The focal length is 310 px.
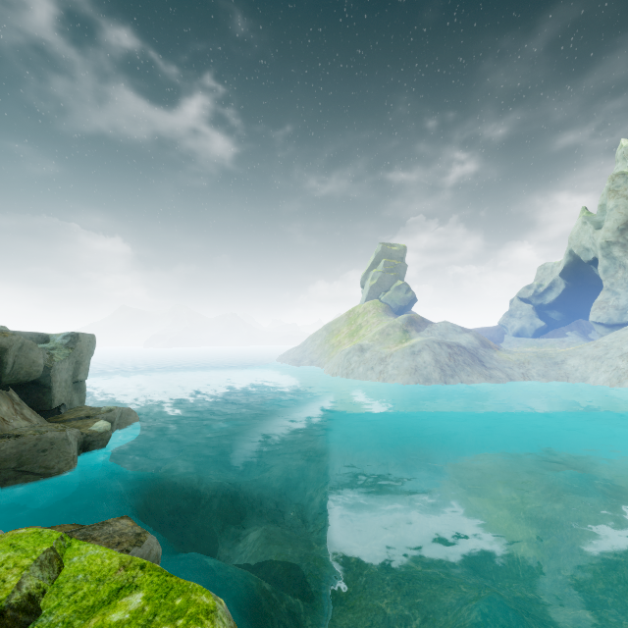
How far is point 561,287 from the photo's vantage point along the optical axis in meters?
56.1

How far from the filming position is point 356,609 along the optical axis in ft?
43.5

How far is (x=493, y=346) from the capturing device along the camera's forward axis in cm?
4088

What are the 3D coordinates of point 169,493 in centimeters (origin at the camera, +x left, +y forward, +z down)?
(943, 2045, 1166)

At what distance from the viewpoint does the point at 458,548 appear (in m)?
18.1

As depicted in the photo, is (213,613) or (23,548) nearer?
(213,613)

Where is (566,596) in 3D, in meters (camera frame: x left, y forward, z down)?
(-11.48, 14.27, 12.82)

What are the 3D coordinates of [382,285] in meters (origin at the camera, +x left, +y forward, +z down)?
(-14.21, 65.44, -6.03)

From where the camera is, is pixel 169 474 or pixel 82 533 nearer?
pixel 82 533

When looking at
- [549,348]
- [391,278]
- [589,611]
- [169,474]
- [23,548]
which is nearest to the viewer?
[23,548]

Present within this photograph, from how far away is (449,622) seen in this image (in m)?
11.1

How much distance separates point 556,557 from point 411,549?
7347 millimetres

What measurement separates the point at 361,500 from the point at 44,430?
1904cm

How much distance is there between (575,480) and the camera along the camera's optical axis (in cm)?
1878

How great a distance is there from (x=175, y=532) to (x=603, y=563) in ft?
74.0

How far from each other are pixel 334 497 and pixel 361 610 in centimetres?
971

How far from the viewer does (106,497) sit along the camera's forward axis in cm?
1402

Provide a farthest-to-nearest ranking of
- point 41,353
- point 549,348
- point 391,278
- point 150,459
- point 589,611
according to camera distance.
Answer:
1. point 391,278
2. point 549,348
3. point 150,459
4. point 41,353
5. point 589,611

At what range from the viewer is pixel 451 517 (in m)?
19.7

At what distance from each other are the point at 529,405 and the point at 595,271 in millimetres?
39533

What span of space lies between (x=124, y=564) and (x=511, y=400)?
32.4 m

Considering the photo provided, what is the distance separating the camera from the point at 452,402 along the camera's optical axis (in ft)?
95.7

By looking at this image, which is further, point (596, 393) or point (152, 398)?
point (152, 398)
